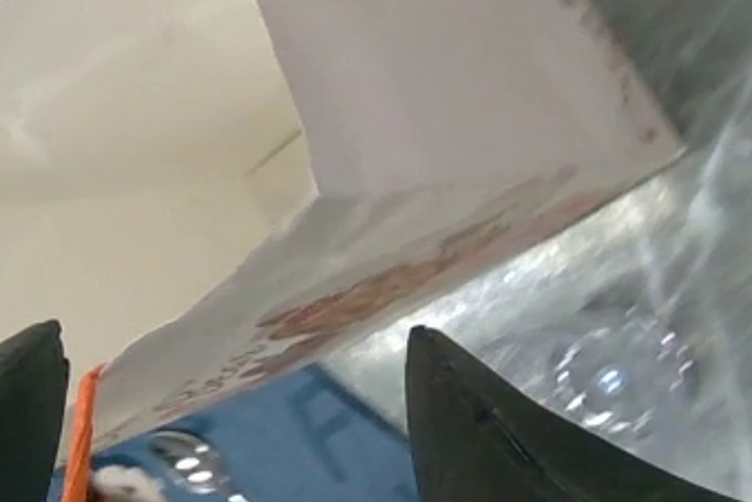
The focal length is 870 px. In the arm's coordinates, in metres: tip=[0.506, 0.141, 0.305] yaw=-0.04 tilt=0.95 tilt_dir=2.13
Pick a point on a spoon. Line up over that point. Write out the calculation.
Spoon: at (193, 463)
Where the gripper would land: (666, 213)
Gap right in the image ≈ -0.257 m
Gap up in the image ≈ -0.170 m
Image right, in the arm's axes = (cos(yaw), sin(yaw)) = (cos(-0.04), sin(-0.04)) = (0.999, -0.040)
Image up, in the arm's axes = (-sin(yaw), cos(yaw)) = (0.040, 0.999)
Move = gap right * image right + gap up * image up = -0.257 * (0.999, -0.040) + (-0.170) * (0.040, 0.999) = (-0.264, -0.160) m
Goal = tip + move = (0.506, 0.141) + (-0.264, -0.160) = (0.242, -0.019) m
Distance to move = sqrt((-0.264)^2 + (-0.160)^2) = 0.309 m
Already lined up (within 0.02 m)? 0.309 >= 0.02, so no
